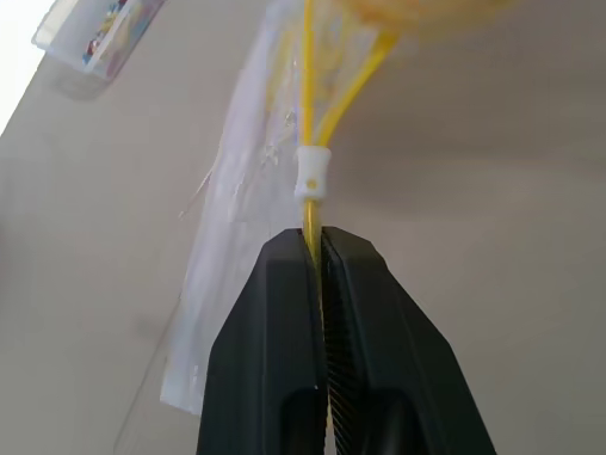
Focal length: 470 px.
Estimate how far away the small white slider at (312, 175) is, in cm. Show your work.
Physical size ≈ 1.1 cm
Edges: (311, 198), (314, 145)
Size in pixels = √((314 - 311)² + (198 - 145)²) = 53 px
Distance from the camera = focal length × physical size / size in pixels = 470 × 1.1 / 53 = 9.8 cm
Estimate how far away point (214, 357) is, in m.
0.065
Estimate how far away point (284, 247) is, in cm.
8.4
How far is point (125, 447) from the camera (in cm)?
20.2
